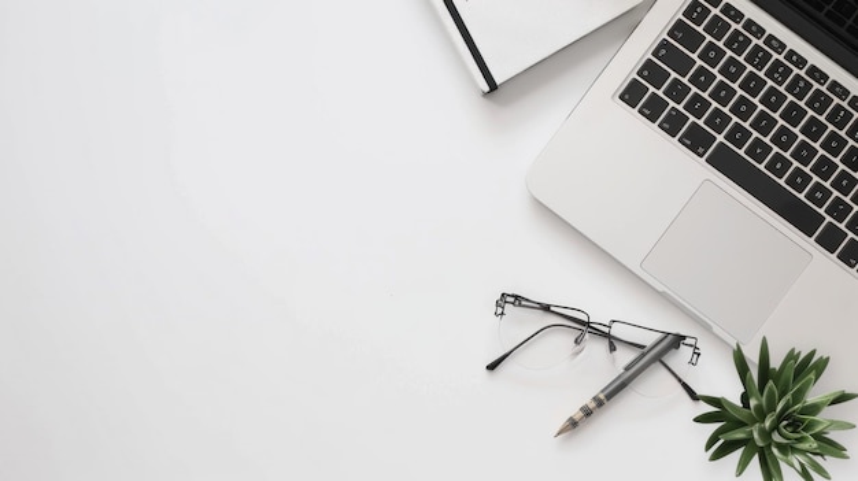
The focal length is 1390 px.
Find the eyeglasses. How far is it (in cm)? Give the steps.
Location: (576, 335)
Edges: (496, 315), (694, 365)
Size in the image = sqrt((694 - 496)^2 + (365 - 315)^2) = 204 px
True size ≈ 14.4 cm
Distance from the camera = focal length * true size / size in the image = 1390 * 14.4 / 204 = 98.1 cm
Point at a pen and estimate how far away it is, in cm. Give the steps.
Location: (624, 378)
Edges: (554, 436), (680, 335)
Size in the image = sqrt((680 - 554)^2 + (436 - 335)^2) = 161 px
True size ≈ 11.2 cm
Distance from the camera = focal length * true size / size in the image = 1390 * 11.2 / 161 = 96.7 cm
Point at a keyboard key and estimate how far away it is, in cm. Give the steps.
Location: (765, 189)
Edges: (712, 150), (818, 228)
Size in the image = sqrt((818 - 712)^2 + (228 - 150)^2) = 132 px
True size ≈ 8.9 cm
Distance from the camera = focal length * true size / size in the image = 1390 * 8.9 / 132 = 93.7 cm
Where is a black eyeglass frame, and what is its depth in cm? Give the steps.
Location: (584, 330)
Edges: (496, 311), (696, 361)
Size in the image = sqrt((696 - 496)^2 + (361 - 311)^2) = 206 px
True size ≈ 14.5 cm
Distance from the camera = focal length * true size / size in the image = 1390 * 14.5 / 206 = 97.8 cm
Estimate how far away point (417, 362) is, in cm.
98.9
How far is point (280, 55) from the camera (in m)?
1.00
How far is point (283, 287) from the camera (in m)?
1.00
